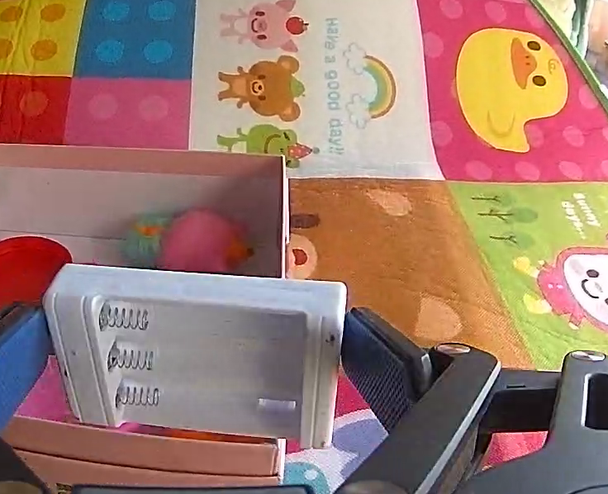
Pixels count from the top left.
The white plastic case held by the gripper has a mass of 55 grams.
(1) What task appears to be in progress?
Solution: The gripper appears to be placing a white plastic case into a box or lifting it out of one.
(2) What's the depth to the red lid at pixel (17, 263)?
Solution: 0.341m
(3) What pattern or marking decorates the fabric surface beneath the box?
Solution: The fabric has a patchwork of brightly colored panels with cartoon animals, dots, a rainbow, and printed words.
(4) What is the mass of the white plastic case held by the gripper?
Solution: The white plastic case has a mass of 55 grams.
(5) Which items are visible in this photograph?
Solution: The photograph shows a gripper, a white plastic case with metal springs, a pink box containing colorful objects, and a colorful cartoon mat.
